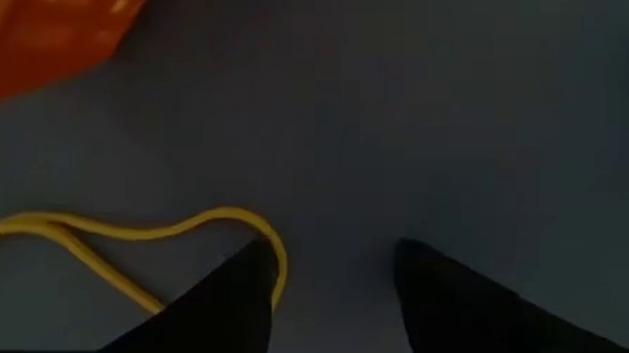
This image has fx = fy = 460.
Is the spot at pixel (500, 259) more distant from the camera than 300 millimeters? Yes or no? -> No.
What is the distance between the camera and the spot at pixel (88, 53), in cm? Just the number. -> 8.4
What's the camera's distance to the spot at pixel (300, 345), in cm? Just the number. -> 11.0
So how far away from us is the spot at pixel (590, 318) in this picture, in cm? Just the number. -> 10.4
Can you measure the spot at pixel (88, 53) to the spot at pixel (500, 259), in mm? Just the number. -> 96
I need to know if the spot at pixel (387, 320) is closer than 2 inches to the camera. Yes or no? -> No.
